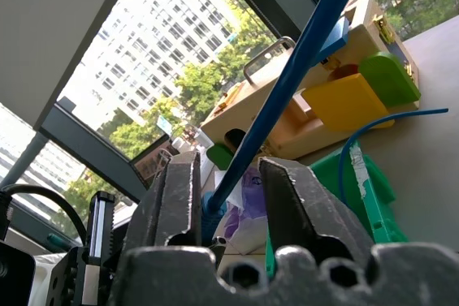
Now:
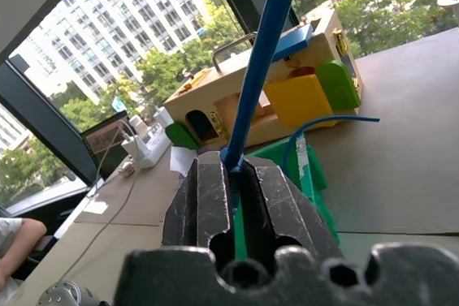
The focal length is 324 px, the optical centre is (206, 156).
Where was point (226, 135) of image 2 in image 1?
[271, 150]
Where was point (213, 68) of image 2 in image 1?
[245, 81]
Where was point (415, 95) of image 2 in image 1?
out of view
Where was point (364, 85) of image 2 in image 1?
[420, 70]
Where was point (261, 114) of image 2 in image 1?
[303, 121]
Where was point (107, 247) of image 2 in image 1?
hidden
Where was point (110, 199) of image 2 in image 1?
hidden
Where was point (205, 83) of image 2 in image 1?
[239, 99]
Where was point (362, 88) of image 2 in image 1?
[418, 73]
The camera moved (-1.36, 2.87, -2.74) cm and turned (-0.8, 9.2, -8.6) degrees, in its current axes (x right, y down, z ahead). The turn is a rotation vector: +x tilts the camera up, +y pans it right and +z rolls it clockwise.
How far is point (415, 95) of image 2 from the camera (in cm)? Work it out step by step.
In image 1: out of view, so can't triangulate
Depth by eye ≈ 44.6 cm
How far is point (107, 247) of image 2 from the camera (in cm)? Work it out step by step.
In image 1: hidden, so can't triangulate
Depth by eye ≈ 65.0 cm
